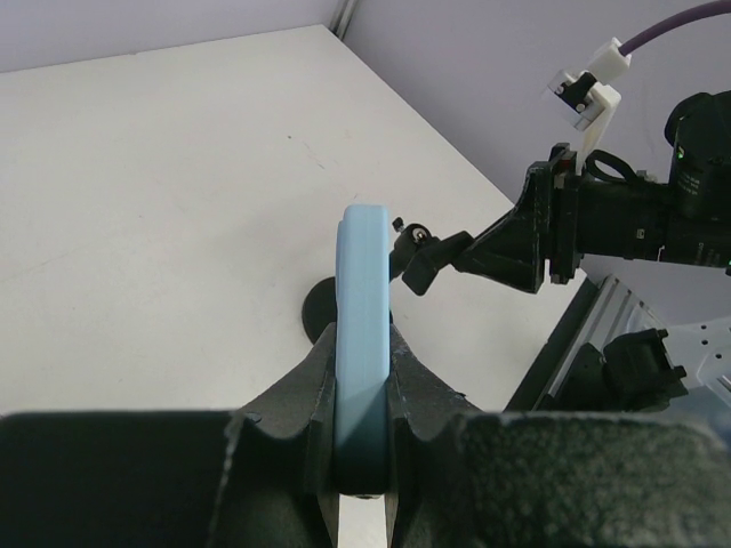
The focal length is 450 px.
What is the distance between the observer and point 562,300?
2.379ft

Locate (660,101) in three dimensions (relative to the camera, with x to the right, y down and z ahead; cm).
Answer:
(43.0, -26.5, 65.1)

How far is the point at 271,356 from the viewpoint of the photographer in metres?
0.472

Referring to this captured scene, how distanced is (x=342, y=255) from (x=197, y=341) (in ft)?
1.243

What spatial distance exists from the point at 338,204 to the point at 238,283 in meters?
0.199

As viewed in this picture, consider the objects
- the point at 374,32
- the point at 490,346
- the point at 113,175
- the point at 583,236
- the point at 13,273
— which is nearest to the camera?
the point at 583,236

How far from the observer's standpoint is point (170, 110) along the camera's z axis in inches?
23.39

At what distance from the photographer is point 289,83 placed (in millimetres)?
730

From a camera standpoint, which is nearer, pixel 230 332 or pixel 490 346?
pixel 230 332

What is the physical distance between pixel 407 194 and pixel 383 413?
2.077 ft

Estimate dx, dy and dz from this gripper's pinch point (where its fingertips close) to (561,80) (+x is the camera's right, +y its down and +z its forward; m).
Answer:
(0.134, -0.154, 0.154)

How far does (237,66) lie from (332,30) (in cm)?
30.2

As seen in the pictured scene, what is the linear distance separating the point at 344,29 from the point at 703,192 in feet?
2.680

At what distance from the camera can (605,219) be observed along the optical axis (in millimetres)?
318

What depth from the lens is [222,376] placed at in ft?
1.441

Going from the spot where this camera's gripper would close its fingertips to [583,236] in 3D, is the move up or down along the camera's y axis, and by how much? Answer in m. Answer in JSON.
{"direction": "up", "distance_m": 0.050}

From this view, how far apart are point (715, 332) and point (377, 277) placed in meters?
0.530

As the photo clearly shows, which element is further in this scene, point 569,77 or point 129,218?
point 129,218

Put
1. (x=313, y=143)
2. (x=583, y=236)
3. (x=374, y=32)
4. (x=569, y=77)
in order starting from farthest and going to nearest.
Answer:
(x=374, y=32)
(x=313, y=143)
(x=583, y=236)
(x=569, y=77)

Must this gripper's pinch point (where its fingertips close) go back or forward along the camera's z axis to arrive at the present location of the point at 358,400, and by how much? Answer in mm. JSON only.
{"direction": "back", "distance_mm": 53}

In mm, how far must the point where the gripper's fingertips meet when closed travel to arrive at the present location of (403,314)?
429

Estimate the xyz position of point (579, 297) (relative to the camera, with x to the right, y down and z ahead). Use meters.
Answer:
(0.360, 0.027, 0.760)

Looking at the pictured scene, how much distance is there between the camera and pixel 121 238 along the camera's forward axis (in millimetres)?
472

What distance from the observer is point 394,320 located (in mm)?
562

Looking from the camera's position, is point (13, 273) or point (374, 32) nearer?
point (13, 273)

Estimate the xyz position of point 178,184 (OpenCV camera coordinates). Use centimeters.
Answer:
(-22.8, -11.7, 53.7)

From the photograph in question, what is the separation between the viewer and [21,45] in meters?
0.514
